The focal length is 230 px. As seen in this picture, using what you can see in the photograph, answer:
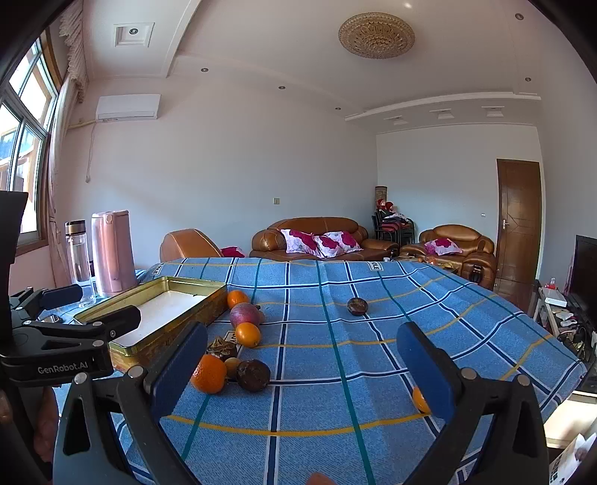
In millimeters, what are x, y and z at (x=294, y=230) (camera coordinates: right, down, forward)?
(-82, -356, 3064)

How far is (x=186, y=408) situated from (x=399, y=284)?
50.9 cm

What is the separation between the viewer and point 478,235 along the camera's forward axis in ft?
9.429

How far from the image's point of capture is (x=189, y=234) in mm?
1554

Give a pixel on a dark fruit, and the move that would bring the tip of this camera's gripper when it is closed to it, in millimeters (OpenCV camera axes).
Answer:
(253, 375), offset (-55, 96, 99)

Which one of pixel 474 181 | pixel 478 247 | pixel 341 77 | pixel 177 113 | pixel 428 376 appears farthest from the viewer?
pixel 474 181

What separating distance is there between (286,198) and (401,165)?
8.629 ft

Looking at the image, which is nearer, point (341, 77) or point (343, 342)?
point (343, 342)

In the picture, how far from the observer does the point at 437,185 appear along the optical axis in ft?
11.790

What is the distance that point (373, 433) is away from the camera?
161 millimetres

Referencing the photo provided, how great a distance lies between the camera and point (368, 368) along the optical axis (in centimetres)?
26.5

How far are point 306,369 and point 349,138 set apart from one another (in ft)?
14.753

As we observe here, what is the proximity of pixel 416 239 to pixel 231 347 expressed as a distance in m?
4.408

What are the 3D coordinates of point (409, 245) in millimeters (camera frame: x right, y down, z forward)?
(1758, -182, 3414)

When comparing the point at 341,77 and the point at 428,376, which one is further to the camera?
the point at 341,77

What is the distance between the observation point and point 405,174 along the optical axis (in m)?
4.096

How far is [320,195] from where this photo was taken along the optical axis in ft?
12.036

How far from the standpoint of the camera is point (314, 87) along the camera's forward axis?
8.951ft
